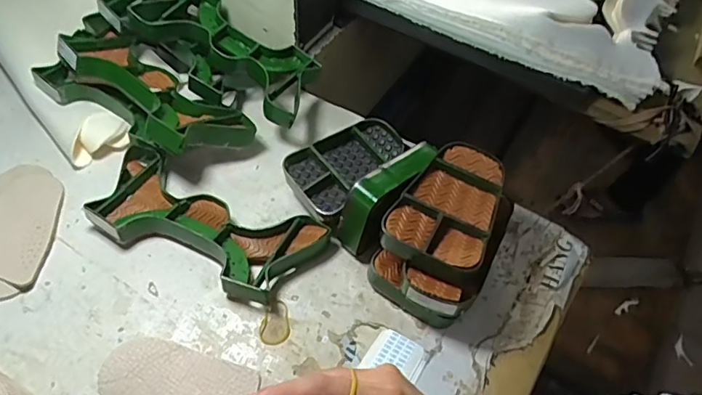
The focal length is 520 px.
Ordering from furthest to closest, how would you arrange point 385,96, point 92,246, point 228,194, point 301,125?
point 385,96
point 301,125
point 228,194
point 92,246

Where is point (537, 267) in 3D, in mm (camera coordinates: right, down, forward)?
(217, 82, 608)

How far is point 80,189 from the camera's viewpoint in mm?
633

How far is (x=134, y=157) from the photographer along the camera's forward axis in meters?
0.645

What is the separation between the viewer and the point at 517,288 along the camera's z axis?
1.941 feet

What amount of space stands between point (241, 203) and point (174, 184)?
0.090m

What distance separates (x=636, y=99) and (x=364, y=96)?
786 mm

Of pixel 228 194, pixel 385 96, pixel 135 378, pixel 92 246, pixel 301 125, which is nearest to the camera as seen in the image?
pixel 135 378

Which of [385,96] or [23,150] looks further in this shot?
[385,96]

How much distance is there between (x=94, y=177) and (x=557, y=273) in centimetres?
56.7

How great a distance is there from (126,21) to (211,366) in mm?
472

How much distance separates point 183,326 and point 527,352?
0.360 meters

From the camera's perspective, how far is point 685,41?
2.503ft

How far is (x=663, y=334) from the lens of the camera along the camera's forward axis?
4.626 feet

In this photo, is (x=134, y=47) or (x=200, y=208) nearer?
(x=200, y=208)

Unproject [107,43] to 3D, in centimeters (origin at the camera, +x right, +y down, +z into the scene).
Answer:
(-31.7, -20.0, 67.9)

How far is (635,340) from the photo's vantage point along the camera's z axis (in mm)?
1384

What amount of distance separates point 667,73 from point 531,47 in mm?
209

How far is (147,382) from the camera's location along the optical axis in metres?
0.449

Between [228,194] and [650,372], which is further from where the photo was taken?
[650,372]

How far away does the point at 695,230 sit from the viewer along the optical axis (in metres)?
1.566

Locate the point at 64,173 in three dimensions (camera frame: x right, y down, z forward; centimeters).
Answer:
(-35.4, -3.0, 64.5)

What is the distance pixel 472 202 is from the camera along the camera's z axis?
546 mm
